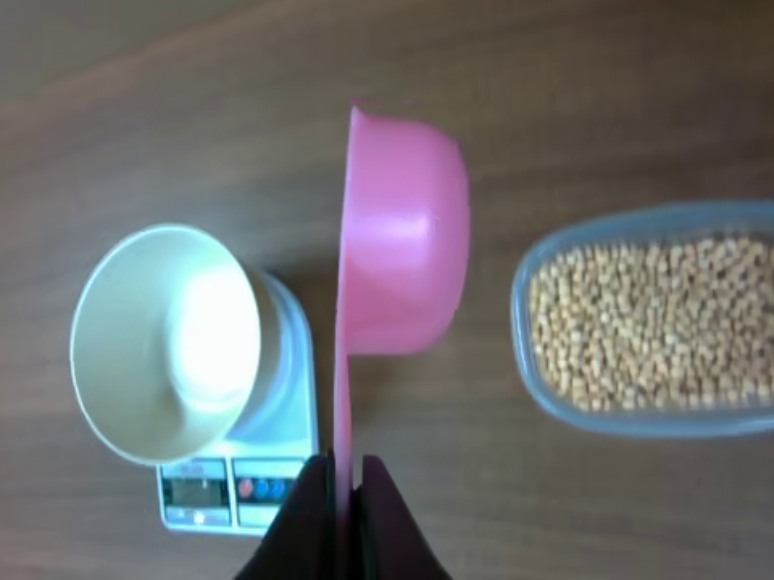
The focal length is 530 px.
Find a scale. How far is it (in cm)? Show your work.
Pixel: (224, 490)
Opposite edges: (200, 532), (307, 322)
Size in pixels = sqrt((307 - 200)**2 + (532 - 322)**2) = 236 px
Actual size ~ 19.8 cm
Distance from the camera = focal length * actual size / size in pixels = 530 * 19.8 / 236 = 44.5 cm
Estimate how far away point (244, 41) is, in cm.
50.7
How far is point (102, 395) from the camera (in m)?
0.399
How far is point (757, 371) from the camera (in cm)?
28.8
